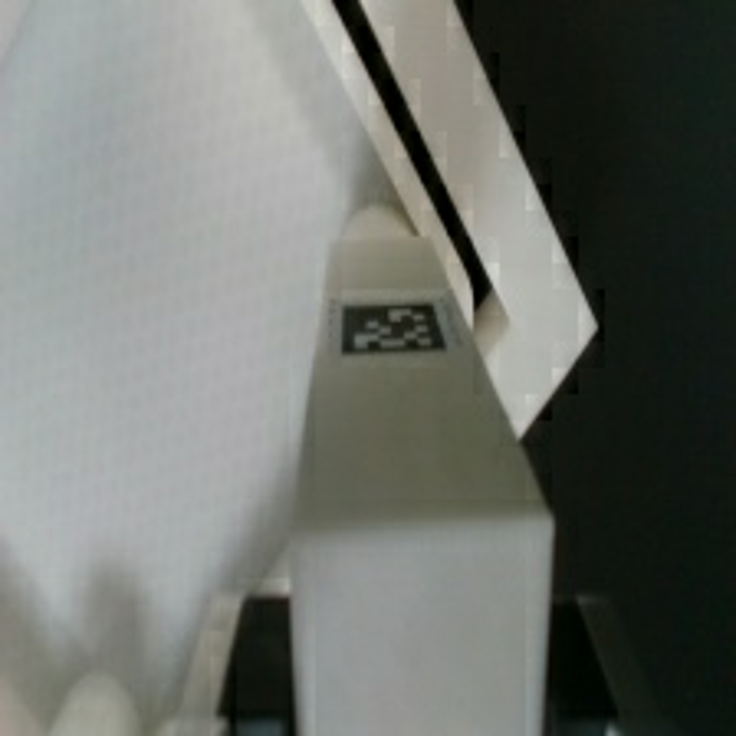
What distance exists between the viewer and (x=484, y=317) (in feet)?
0.570

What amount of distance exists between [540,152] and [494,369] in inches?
1.93

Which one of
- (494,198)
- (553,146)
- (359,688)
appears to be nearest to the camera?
(359,688)

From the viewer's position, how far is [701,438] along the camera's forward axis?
20.5 centimetres

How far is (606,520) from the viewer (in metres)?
0.210

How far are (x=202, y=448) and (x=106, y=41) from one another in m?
0.089

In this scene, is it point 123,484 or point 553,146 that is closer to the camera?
point 553,146

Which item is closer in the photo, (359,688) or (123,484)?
(359,688)

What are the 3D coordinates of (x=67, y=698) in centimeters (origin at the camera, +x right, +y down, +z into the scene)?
(-12.9, 8.0, 21.8)

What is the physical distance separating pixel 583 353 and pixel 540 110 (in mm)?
55

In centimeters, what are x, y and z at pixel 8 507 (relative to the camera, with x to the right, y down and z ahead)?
(-14.7, 3.3, 20.9)

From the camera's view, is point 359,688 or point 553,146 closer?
point 359,688

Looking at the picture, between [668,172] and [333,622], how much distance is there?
0.578ft

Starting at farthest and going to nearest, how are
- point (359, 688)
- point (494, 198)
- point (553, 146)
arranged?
point (553, 146) → point (494, 198) → point (359, 688)

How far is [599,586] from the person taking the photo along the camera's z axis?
21.5 centimetres

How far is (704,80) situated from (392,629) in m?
0.181

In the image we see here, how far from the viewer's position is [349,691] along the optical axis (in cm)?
6.5

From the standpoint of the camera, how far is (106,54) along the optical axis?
181 millimetres

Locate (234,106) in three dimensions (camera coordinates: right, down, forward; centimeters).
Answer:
(-4.9, -5.1, 18.4)

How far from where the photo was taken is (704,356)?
0.653 ft

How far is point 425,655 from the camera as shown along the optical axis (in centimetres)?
6.5

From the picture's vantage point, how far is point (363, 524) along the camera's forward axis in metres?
0.063

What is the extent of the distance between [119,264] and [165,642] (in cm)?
9.1
